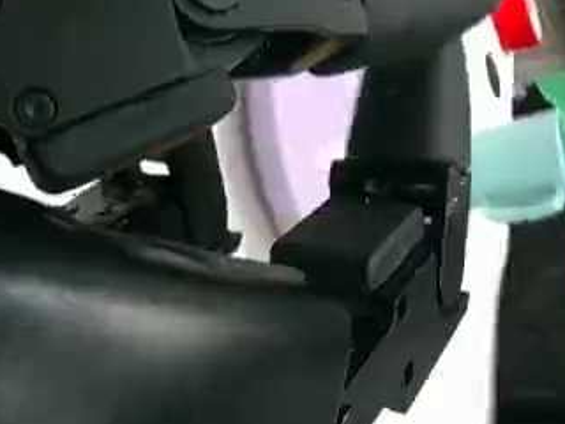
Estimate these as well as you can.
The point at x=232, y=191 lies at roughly 30.5 centimetres from the camera.
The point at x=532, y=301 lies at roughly 91.8 centimetres from the camera.
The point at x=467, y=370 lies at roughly 54.0 centimetres from the camera.
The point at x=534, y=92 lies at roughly 120.4 centimetres from the camera.
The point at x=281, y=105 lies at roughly 32.1 centimetres from the camera.
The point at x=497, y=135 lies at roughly 57.1 centimetres from the camera.
